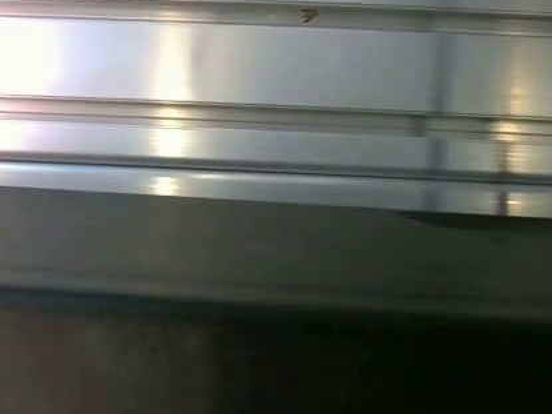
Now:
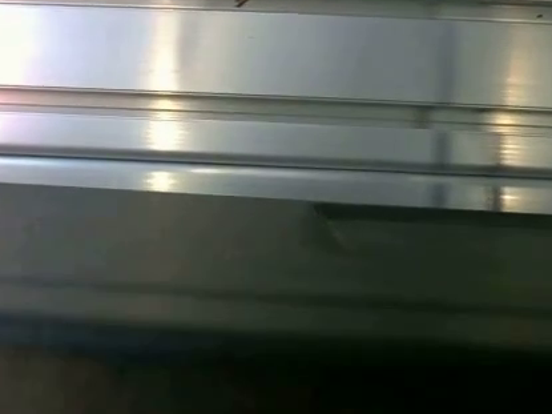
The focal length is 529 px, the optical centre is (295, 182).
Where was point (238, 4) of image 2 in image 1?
[247, 18]
